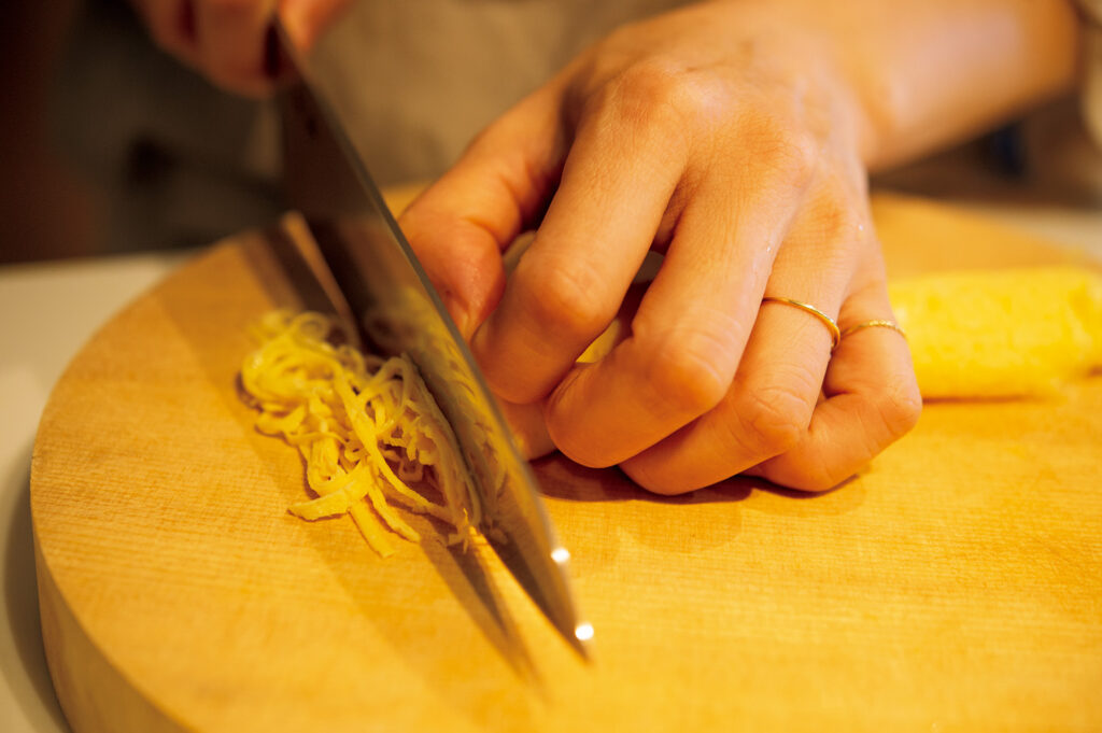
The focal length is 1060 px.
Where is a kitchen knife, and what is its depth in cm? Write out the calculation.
Location: (421, 336)
Edge pixels: (276, 24), (584, 653)
Size in the image = sqrt((584 - 276)**2 + (653 - 24)**2) = 700 px
Real size ~ 16.5 cm
Distance = focal length * real size / size in the image = 1060 * 16.5 / 700 = 25.0 cm
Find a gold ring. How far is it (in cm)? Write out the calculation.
Location: (814, 312)
Edge pixels: (766, 295), (841, 334)
Size in the image = sqrt((841 - 766)**2 + (334 - 295)**2) = 85 px
Real size ~ 1.8 cm
Distance = focal length * real size / size in the image = 1060 * 1.8 / 85 = 22.4 cm
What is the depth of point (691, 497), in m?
0.234
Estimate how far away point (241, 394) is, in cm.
25.5
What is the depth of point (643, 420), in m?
0.211
